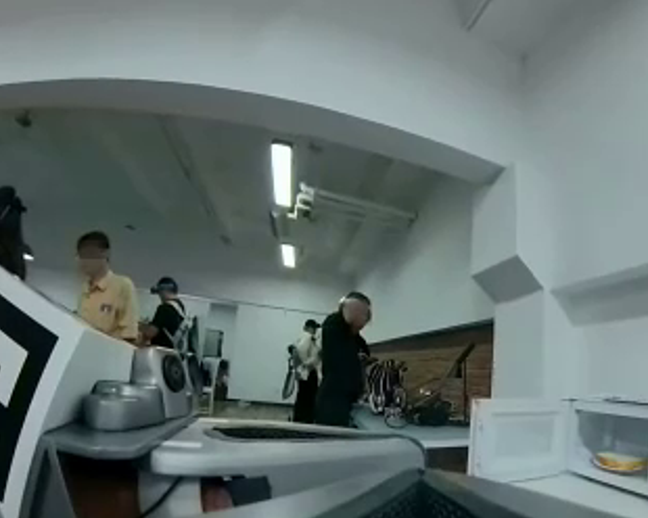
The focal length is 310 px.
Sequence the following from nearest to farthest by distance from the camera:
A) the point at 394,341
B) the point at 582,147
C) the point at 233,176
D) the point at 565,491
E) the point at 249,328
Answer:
the point at 565,491
the point at 582,147
the point at 394,341
the point at 233,176
the point at 249,328

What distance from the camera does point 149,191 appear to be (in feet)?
17.652

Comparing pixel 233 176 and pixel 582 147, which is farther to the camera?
pixel 233 176

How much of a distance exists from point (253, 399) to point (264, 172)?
4.034 m

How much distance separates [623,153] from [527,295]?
0.772m

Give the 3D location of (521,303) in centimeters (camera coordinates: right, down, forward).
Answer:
(94.5, 19.5, 131.4)

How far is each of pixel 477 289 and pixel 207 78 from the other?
76.14 inches

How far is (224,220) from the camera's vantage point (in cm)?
607.4

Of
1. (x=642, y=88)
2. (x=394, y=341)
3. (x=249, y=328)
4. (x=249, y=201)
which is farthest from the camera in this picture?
(x=249, y=328)

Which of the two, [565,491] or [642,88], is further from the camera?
[642,88]

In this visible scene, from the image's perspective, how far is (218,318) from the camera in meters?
6.213

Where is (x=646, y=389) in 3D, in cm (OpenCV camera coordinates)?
(111.8, 43.0, 66.1)

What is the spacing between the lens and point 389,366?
2072 mm

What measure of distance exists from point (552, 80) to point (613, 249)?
1.178 metres

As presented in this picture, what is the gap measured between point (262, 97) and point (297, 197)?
90.11 inches

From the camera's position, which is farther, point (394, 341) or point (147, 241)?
point (147, 241)

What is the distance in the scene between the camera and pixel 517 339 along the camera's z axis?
4.199 ft

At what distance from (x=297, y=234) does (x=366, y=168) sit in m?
1.951

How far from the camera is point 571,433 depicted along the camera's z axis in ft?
2.193

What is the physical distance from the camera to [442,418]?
1.672 m

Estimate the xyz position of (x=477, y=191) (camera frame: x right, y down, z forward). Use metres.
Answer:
(0.879, -0.436, 1.736)

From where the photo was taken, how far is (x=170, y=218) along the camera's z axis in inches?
247.04

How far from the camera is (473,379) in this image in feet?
5.769
